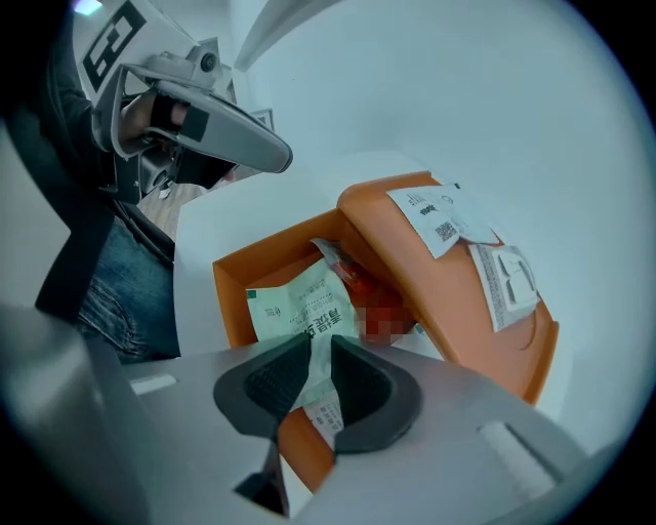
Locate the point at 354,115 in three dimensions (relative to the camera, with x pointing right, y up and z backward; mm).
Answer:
(112, 568, -480)

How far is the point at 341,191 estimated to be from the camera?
0.269 m

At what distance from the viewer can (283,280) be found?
166mm

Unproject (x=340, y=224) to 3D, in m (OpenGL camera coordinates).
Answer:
(0.016, 0.037, -0.161)

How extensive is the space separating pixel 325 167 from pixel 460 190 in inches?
10.57

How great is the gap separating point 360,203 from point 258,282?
135mm

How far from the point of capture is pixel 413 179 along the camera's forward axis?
0.505ft

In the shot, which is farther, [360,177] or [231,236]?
[360,177]

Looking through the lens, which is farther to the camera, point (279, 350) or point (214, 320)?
point (214, 320)

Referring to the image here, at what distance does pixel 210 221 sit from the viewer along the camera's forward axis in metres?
0.221

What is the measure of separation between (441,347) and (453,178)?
0.435m

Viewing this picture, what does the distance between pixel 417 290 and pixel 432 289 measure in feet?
0.037

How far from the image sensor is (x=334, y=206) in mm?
246

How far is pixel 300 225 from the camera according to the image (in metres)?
0.135

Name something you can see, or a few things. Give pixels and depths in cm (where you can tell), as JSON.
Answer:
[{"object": "green-and-white packet", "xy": [298, 307]}, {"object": "red packet", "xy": [359, 289], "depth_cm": 14.9}]

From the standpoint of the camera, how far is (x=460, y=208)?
12.7 centimetres

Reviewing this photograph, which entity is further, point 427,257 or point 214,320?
point 214,320

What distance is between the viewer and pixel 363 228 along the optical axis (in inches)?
4.82
